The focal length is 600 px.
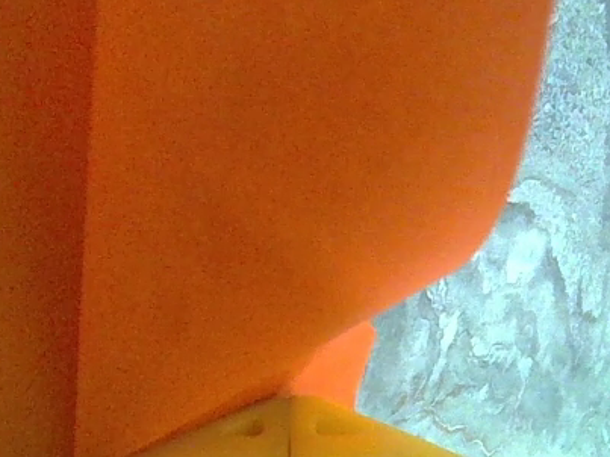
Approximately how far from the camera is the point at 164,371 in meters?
0.071

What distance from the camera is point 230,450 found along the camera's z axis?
0.241 feet

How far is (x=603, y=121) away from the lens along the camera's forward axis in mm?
173

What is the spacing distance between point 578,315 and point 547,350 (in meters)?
0.025

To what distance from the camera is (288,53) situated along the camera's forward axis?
70mm

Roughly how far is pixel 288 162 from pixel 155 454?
0.039m

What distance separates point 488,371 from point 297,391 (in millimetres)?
84

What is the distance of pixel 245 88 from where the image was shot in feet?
0.220

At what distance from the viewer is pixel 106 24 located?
53 millimetres

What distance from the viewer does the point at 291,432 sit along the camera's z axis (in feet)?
0.254

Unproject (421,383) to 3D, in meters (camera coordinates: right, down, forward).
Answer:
(0.025, 0.033, 0.130)

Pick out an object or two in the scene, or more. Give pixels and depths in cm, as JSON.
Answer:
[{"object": "paper", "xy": [239, 115], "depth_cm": 6.8}]

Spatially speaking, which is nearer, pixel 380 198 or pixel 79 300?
pixel 79 300

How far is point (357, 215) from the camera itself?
0.294 feet

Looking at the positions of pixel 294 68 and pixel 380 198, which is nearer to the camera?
pixel 294 68

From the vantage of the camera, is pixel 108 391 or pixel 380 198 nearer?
pixel 108 391

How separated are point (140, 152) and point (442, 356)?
0.314 ft

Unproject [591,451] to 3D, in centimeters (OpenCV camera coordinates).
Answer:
(13.5, 10.5, 29.0)
